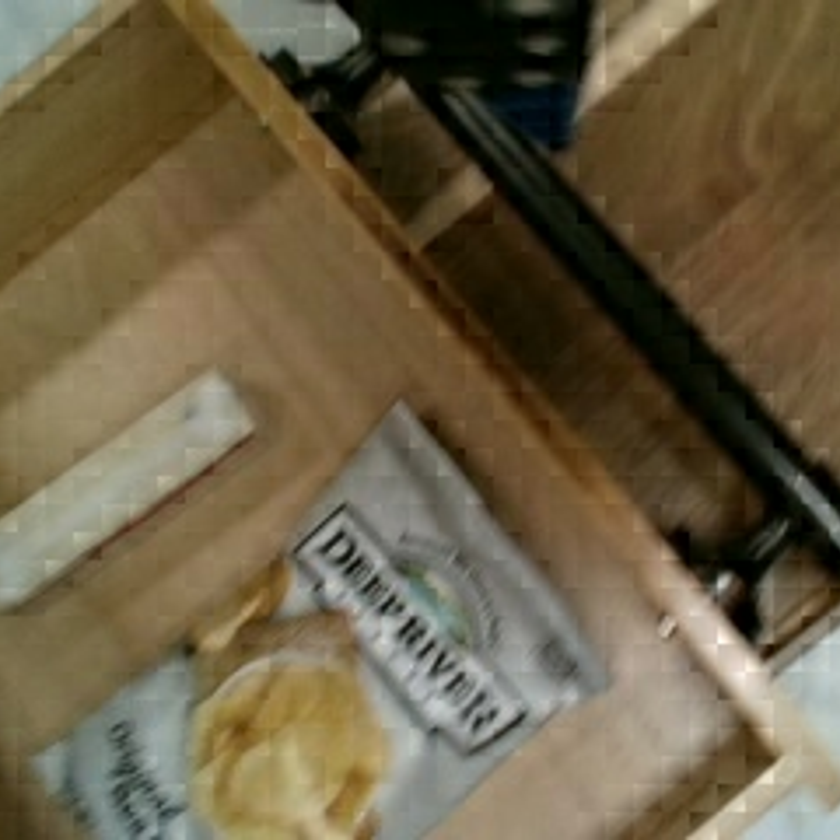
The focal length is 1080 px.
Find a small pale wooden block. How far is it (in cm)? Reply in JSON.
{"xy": [106, 488], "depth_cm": 39.9}
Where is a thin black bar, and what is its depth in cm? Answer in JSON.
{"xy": [659, 330], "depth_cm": 37.0}
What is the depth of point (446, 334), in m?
0.350
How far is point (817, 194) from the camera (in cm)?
44.4
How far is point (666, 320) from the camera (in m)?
0.370
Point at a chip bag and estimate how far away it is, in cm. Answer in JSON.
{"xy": [344, 719], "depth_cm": 37.5}
